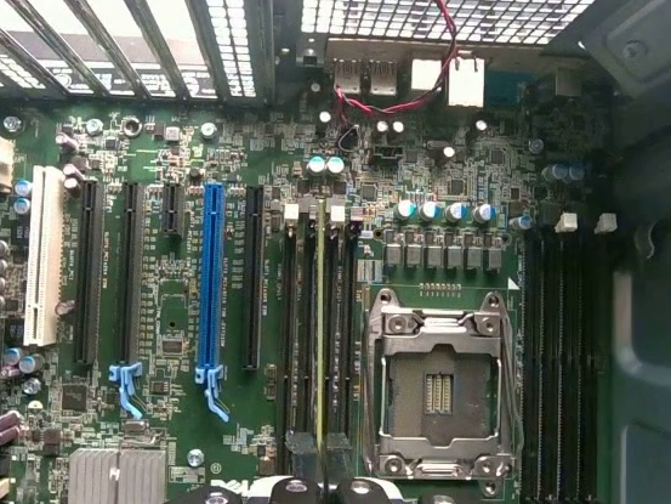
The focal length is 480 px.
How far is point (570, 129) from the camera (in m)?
0.25
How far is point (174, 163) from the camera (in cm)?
24.6
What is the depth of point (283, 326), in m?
0.24
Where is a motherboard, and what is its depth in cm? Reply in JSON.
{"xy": [236, 298], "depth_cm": 24.5}
